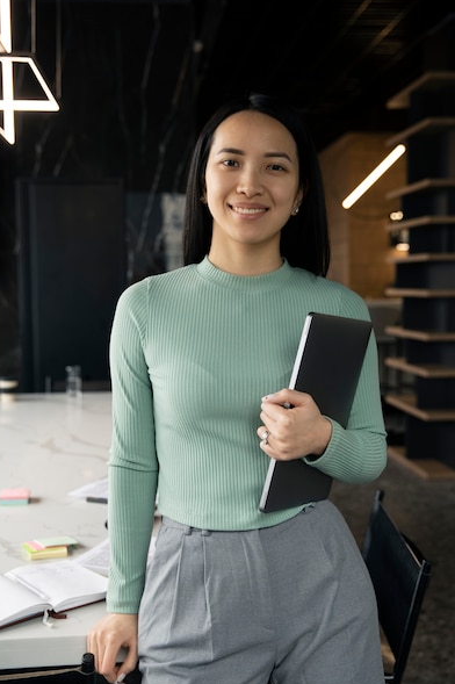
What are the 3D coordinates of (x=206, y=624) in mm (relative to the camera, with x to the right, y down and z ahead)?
(-30, 394, 1104)

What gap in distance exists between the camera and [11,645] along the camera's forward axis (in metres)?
1.28

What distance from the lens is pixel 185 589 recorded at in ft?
3.72

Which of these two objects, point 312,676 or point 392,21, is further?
point 392,21

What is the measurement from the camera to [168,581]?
3.78 feet

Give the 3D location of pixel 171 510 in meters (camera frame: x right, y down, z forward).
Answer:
(-0.09, 0.26, 1.20)

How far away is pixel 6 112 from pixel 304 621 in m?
1.46

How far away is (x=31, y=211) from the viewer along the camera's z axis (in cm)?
626

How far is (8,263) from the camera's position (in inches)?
246

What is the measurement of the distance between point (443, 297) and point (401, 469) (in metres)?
1.32

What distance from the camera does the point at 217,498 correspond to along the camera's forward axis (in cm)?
118

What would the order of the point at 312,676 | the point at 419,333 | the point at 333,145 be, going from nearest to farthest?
1. the point at 312,676
2. the point at 419,333
3. the point at 333,145

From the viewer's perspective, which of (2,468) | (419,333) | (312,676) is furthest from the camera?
(419,333)

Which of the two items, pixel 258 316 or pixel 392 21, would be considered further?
pixel 392 21

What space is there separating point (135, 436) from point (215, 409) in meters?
0.13

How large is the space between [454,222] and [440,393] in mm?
1245

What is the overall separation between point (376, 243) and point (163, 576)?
442 inches

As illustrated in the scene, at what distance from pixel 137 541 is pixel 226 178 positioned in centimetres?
57

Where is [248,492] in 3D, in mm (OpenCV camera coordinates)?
(32, 226, 1184)

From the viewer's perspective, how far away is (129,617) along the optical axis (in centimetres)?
120

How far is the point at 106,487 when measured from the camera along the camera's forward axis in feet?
7.24

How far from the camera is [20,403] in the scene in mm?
3872

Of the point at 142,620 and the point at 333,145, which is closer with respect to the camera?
the point at 142,620
